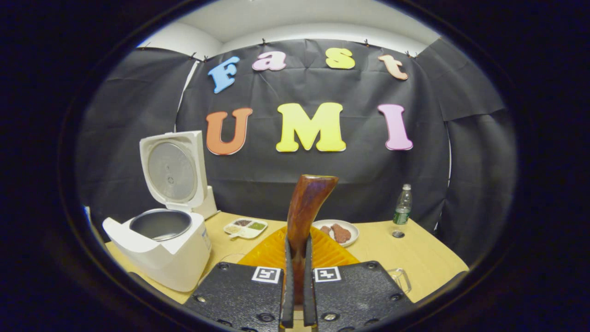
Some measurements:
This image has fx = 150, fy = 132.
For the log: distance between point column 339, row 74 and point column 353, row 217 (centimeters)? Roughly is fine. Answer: 95 cm
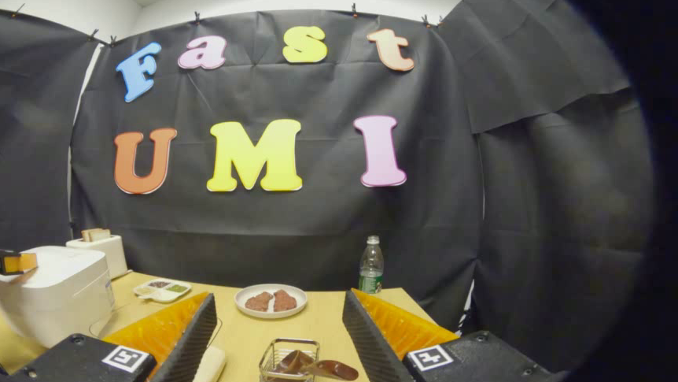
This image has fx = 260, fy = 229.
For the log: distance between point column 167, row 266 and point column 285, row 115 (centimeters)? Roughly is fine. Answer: 83 cm
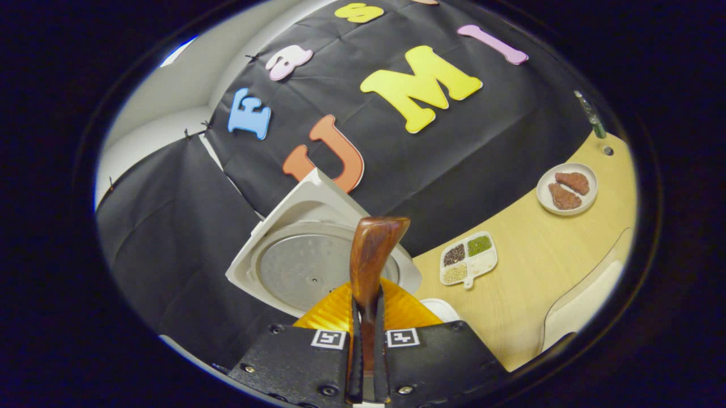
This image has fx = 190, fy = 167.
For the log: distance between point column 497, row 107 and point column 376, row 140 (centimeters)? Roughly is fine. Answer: 46 cm
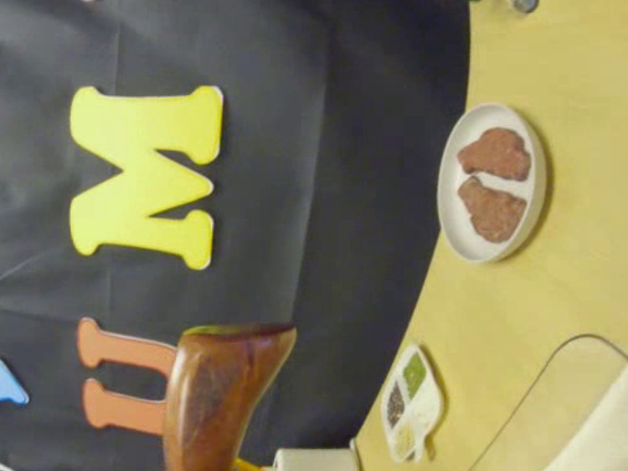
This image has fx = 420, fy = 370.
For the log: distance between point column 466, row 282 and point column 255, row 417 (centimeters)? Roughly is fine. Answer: 53 cm
